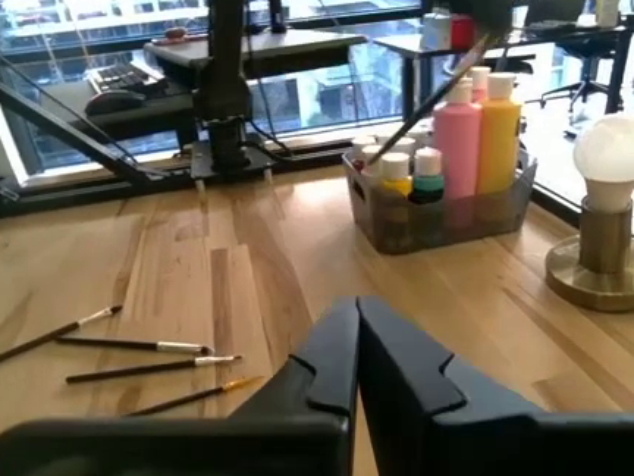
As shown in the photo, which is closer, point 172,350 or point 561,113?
point 172,350

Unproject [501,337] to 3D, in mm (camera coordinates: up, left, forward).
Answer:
(-81, -150, 388)

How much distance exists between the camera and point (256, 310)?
449 millimetres

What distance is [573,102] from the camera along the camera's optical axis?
3502 mm

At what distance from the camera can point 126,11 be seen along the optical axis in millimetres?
3197

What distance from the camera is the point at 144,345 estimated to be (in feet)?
1.35

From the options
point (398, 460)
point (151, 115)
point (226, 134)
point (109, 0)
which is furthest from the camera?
point (109, 0)

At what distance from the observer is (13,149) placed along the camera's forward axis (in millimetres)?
3200

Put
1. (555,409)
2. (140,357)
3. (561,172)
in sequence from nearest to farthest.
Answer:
(555,409) → (140,357) → (561,172)

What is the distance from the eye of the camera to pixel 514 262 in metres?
0.48

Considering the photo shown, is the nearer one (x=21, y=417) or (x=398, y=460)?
(x=398, y=460)

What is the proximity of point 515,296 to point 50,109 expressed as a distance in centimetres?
78.6

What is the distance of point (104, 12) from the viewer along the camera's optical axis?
125.15 inches

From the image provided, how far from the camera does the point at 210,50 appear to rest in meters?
0.62

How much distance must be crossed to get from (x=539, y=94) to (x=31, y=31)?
11.854 feet

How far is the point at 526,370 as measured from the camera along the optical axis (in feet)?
1.16

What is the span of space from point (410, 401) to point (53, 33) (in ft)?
12.65

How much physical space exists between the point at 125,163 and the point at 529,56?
10.638 ft

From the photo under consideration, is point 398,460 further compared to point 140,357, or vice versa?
point 140,357

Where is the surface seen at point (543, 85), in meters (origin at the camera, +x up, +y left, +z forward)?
(1.130, -1.687, 3.505)

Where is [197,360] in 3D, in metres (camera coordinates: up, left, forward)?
(-0.100, 0.098, 0.392)

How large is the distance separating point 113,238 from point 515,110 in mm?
502

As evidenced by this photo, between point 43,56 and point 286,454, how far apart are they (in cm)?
390.1
